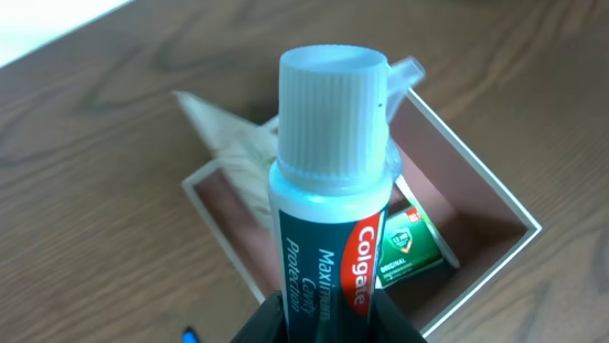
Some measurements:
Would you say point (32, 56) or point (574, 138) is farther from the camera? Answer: Point (32, 56) is further.
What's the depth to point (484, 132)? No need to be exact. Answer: That's 37 cm.
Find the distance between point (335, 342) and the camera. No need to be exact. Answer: About 7 cm.
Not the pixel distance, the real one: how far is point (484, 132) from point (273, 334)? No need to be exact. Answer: My estimate is 37 cm.
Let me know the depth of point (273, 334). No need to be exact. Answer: About 7 cm.
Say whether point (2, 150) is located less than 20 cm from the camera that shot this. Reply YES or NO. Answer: NO.
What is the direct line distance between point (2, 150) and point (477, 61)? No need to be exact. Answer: Roughly 53 cm in a straight line.
